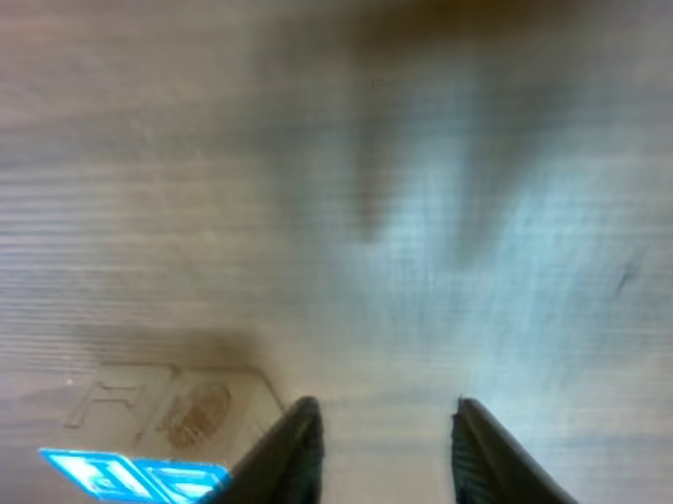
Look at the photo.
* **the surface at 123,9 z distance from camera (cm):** 8.9
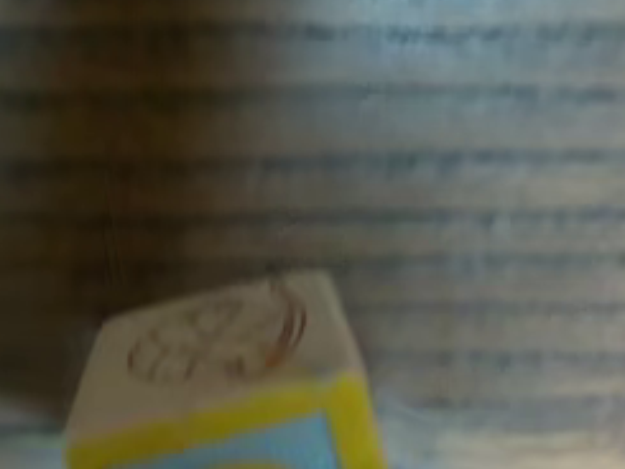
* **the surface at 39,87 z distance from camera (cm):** 9.6
